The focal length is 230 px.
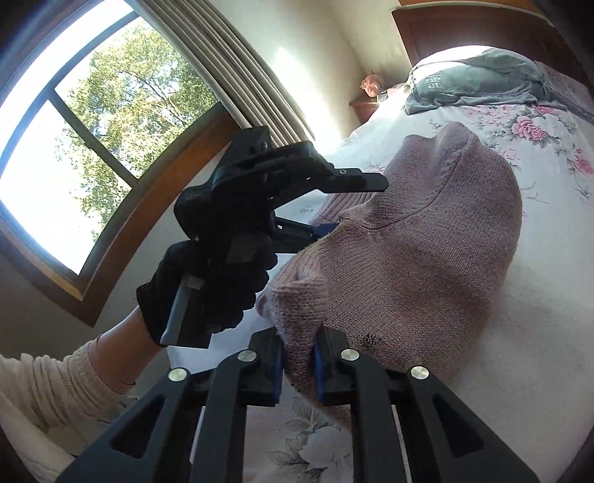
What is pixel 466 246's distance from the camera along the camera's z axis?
12.6 cm

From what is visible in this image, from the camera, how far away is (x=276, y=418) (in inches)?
8.29

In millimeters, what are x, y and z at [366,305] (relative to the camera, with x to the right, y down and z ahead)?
(42, 32, 131)

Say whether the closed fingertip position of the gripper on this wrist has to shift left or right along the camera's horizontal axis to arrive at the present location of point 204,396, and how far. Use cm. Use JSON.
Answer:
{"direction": "left", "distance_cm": 3.5}

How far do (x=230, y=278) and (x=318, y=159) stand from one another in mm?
108

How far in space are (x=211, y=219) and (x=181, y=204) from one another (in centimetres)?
2.8

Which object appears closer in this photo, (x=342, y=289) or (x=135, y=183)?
(x=342, y=289)

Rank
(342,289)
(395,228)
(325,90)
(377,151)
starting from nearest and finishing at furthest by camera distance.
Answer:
(342,289) < (395,228) < (377,151) < (325,90)

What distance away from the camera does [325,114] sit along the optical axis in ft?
4.491

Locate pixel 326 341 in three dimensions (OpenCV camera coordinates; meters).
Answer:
(0.013, 0.038, 0.092)

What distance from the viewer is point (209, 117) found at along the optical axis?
989mm

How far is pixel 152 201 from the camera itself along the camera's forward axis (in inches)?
37.14

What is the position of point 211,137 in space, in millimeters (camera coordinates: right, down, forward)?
(-442, -594, 1008)

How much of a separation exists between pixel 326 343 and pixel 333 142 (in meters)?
1.661

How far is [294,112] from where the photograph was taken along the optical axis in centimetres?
109.8

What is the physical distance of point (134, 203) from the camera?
914 mm

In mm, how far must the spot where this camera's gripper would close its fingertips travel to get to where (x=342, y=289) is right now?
31

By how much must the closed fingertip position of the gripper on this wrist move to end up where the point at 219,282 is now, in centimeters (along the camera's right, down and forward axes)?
(-6.0, -1.4, 3.5)

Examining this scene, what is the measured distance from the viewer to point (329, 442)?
0.532 ft

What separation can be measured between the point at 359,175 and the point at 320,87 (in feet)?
5.121

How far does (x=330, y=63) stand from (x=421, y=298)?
5.968 ft

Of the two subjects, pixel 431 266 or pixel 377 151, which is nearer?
pixel 431 266

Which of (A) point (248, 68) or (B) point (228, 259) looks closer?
(B) point (228, 259)

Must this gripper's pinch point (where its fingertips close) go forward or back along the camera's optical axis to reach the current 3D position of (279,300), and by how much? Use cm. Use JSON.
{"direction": "back", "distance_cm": 3.0}

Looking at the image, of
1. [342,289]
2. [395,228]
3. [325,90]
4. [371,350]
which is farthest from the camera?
[325,90]

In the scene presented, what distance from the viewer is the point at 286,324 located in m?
0.097
